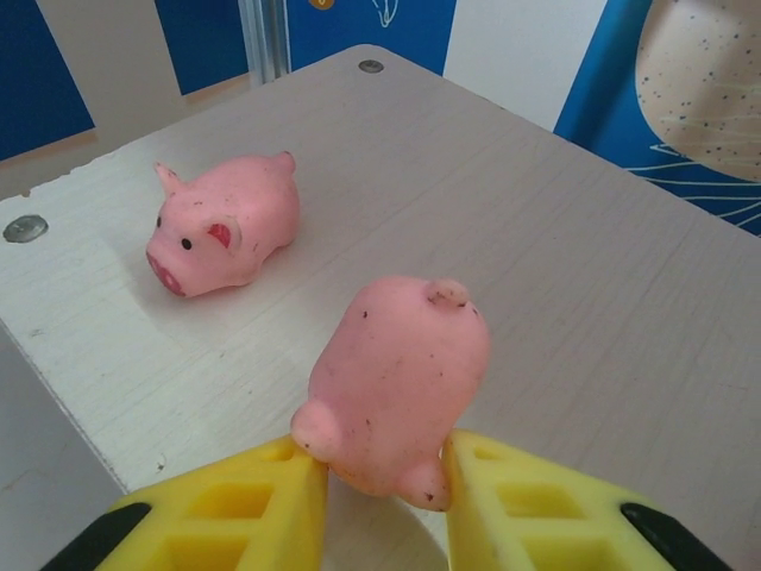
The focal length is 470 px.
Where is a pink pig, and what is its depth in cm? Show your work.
Position in the image: (398, 381)
Endpoints: (361, 490), (422, 280)
Size in pixels = sqrt((422 - 361)**2 + (490 - 280)**2) = 219 px
Real size ~ 3.9 cm
Distance = focal length * real size / size in pixels = 470 * 3.9 / 219 = 8.4 cm
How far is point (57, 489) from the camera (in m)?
0.415
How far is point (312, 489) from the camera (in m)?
0.075
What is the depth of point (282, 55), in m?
0.606
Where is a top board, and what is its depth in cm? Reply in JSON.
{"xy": [559, 287], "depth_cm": 14.6}
